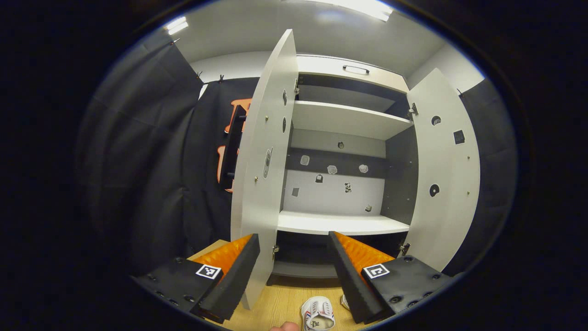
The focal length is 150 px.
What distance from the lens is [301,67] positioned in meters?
0.46

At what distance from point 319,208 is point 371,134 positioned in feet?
1.58

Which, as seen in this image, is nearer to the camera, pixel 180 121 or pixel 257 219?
pixel 257 219

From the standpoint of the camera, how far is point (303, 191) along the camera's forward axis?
2.272 ft

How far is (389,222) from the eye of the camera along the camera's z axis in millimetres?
449

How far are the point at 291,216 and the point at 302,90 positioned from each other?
2.112 ft

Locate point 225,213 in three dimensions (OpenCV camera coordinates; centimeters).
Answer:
(-42.6, 33.4, 81.8)

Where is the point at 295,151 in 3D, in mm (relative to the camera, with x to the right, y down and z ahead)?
(12, -82, 701)

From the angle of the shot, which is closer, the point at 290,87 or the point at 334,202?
the point at 290,87

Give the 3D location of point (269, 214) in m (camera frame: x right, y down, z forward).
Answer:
(-0.047, 0.107, 0.277)

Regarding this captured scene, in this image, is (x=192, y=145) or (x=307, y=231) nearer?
(x=307, y=231)

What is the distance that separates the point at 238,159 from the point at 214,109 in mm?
976

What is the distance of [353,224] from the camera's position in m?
0.46

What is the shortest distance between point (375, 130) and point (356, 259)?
2.119 feet

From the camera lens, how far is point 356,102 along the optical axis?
0.63m

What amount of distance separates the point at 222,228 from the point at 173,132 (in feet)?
2.49

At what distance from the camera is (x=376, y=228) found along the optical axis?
0.39 metres

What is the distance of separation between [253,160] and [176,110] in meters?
0.86

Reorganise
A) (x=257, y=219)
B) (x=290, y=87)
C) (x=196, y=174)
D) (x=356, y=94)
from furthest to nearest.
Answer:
(x=196, y=174) → (x=356, y=94) → (x=290, y=87) → (x=257, y=219)

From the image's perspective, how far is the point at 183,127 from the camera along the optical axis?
2.261 ft

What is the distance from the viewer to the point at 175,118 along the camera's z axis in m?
0.62

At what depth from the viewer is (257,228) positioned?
0.664 ft

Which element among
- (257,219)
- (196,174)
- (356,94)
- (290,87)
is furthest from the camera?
(196,174)
